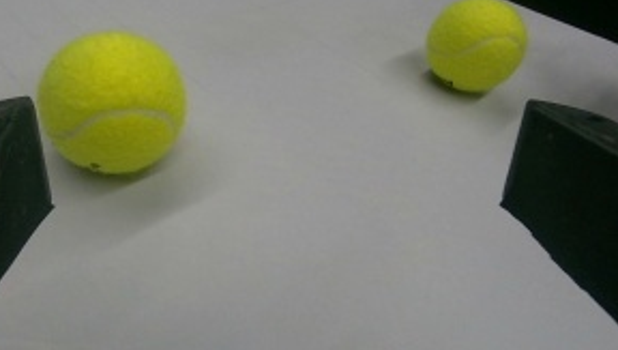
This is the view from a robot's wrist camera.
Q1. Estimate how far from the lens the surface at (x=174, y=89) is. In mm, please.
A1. Around 205 mm.

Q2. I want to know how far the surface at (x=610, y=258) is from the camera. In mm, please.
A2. Around 75 mm.

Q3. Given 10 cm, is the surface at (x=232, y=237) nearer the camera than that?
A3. No.

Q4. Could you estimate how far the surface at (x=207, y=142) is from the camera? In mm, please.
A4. Around 253 mm.

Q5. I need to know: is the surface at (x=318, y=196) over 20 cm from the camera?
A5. Yes.

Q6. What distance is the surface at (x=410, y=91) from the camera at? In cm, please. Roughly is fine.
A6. Around 35 cm.

